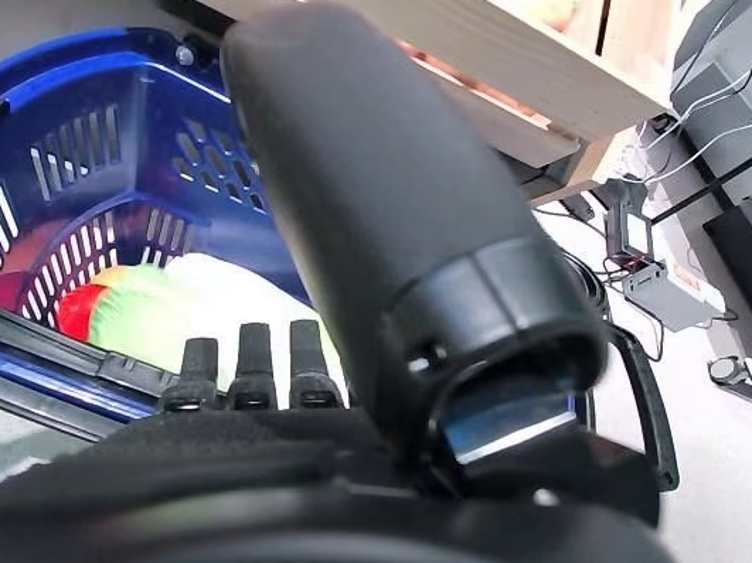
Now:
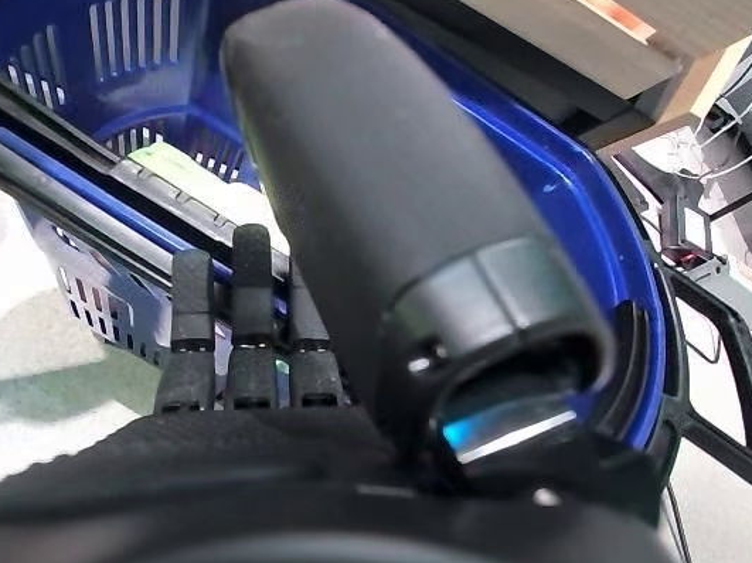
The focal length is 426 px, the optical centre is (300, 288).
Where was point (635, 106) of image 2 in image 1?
[546, 173]
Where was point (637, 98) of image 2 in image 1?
[547, 167]
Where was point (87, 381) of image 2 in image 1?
[66, 440]
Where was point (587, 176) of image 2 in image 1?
hidden
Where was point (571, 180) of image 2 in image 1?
hidden
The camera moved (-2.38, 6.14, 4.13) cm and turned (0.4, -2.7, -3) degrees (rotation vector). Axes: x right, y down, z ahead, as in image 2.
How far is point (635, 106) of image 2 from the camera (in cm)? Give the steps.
Match in image 1: (546, 173)
Lens distortion: small
Corrected for the turn = (546, 173) rotated by (-0.4, 2.7, 3) degrees = (579, 187)
Disparity in y = 187 - 106 = 81 px
Pixels from centre = 187 - 288 = -101 px
Depth = (focal length * move down - pixels from centre * move ahead) / disparity = (426 * 6.14 - (-101) * 4.13) / 81 = (2615.64 - (-417.13)) / 81 = 3032.77 / 81 = 37.4 cm
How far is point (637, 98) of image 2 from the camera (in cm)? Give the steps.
Match in image 1: (547, 167)
Lens distortion: small
Corrected for the turn = (547, 167) rotated by (-0.4, 2.7, 3) degrees = (580, 181)
Disparity in y = 181 - 98 = 83 px
Pixels from centre = 181 - 288 = -107 px
Depth = (focal length * move down - pixels from centre * move ahead) / disparity = (426 * 6.14 - (-107) * 4.13) / 83 = (2615.64 - (-441.91)) / 83 = 3057.55 / 83 = 36.8 cm
